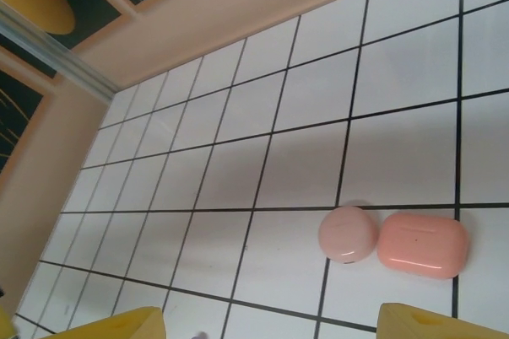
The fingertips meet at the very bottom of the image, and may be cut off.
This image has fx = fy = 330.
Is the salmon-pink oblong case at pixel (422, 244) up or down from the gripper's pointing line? You'd move down.
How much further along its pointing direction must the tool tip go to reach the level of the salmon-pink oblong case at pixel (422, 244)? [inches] 5.1 inches along the approach axis.
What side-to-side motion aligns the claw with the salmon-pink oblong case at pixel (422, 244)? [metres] I'd say 0.111 metres to the right.
